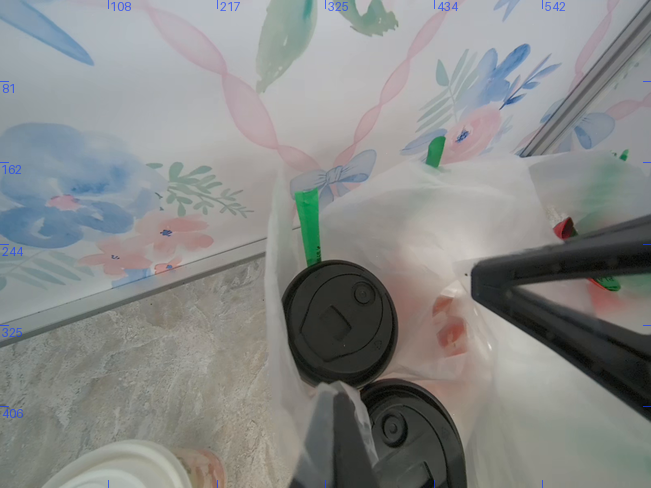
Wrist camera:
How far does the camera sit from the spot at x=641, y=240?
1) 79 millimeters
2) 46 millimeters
1) 79 millimeters
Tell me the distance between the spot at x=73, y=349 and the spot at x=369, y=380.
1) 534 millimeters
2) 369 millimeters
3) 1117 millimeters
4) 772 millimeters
2) 369 millimeters
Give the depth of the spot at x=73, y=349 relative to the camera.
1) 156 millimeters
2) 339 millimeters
2) 339 millimeters
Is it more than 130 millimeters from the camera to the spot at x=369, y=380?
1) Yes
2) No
1) Yes
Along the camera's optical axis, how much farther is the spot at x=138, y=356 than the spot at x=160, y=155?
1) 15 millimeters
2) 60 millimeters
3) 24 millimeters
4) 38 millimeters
2) 60 millimeters
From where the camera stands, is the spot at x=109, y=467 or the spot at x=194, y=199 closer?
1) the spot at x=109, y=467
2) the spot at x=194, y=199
1) the spot at x=109, y=467
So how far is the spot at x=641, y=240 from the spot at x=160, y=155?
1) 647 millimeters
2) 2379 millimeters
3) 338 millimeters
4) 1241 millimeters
3) 338 millimeters
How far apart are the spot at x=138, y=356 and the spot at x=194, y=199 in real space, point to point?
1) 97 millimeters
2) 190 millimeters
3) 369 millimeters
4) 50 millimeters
2) 190 millimeters
